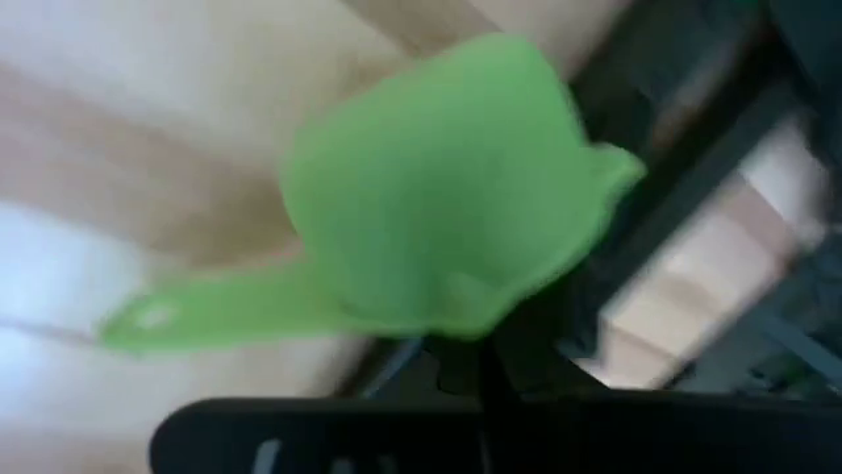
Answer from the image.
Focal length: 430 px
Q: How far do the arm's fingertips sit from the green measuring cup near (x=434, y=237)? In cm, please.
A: 2.5 centimetres.
